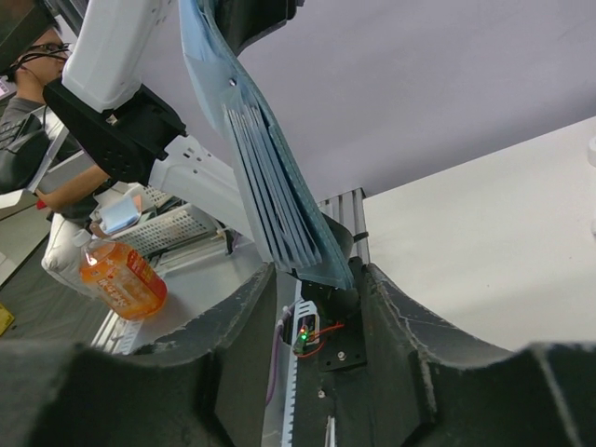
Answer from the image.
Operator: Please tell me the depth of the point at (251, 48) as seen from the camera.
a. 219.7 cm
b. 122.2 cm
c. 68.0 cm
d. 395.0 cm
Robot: c
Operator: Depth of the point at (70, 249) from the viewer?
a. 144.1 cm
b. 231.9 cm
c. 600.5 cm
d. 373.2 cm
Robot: a
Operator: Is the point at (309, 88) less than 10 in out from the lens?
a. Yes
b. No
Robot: b
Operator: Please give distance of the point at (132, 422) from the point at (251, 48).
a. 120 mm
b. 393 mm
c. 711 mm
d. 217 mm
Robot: c
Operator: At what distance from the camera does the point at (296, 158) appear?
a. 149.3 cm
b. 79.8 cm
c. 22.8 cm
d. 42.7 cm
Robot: b
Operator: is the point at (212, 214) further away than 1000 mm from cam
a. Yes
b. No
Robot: b
